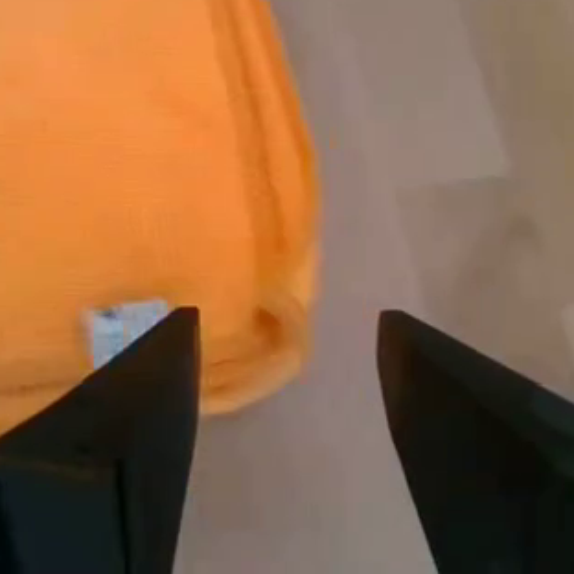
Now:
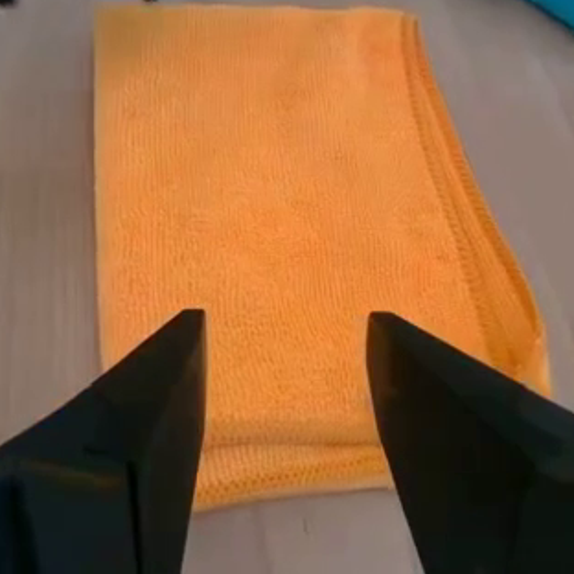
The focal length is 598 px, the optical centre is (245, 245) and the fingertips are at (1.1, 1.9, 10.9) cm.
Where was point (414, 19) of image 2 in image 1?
out of view
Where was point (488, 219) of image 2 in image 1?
[280, 60]
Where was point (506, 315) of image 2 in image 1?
[285, 197]
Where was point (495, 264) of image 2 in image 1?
[281, 126]
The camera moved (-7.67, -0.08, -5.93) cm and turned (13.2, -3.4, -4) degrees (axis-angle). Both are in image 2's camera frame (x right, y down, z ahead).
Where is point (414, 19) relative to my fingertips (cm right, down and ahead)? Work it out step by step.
Same point in image 1: out of view, so can't triangulate
Depth by eye: about 29.4 cm
Right of the camera = (x - centre x) * depth / focal length = (414 - 245) * 29.4 / 598 = 8.3 cm
Down from the camera = (y - centre y) * depth / focal length = (19 - 245) * 29.4 / 598 = -11.1 cm
Offset = (right, down, depth) - fingertips = (8.3, -11.1, 29.4) - (1.1, 1.9, 10.9) = (7.2, -13.0, 18.5) cm
Between the fingers? no
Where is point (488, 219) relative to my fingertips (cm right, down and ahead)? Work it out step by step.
Same point in image 1: (280, 60)
Lens distortion: small
With the camera's turn undone = (280, 60) rotated by (-13.2, 3.4, 4) degrees = (321, 207)
Disparity in x = 321 - 488 = -167 px
Pixels from centre = 321 - 245 = 76 px
Depth = (focal length * move right - pixels from centre * move ahead) / disparity = (598 * (-7.67) - 76 * (-5.93)) / (-167) = (-4586.66 - (-450.68)) / (-167) = -4135.98 / (-167) = 24.8 cm
Right of the camera = (x - centre x) * depth / focal length = (488 - 245) * 24.8 / 598 = 10.1 cm
Down from the camera = (y - centre y) * depth / focal length = (219 - 245) * 24.8 / 598 = -1.1 cm
Offset = (right, down, depth) - fingertips = (10.1, -1.1, 24.8) - (1.1, 1.9, 10.9) = (9.0, -3.0, 13.9) cm
Between the fingers? no
